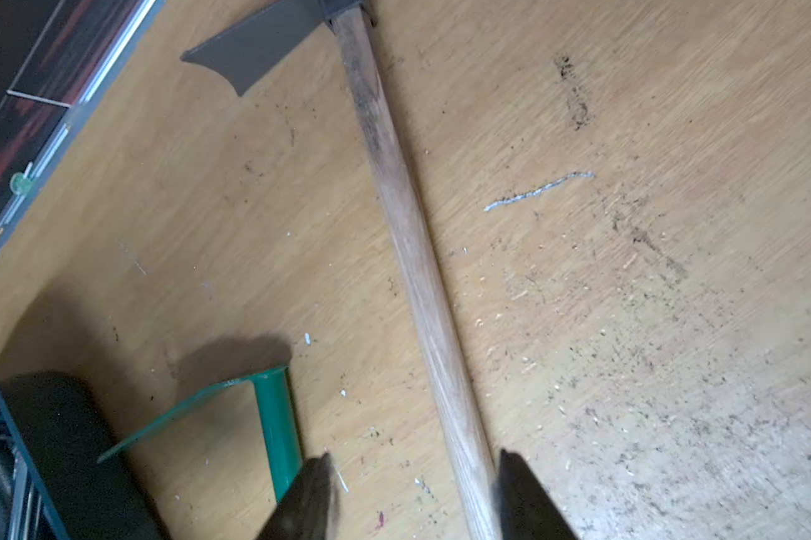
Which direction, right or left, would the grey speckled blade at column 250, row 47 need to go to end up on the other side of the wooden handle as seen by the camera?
right

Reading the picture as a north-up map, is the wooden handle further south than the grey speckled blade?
yes

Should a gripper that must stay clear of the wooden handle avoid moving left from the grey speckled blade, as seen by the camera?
no

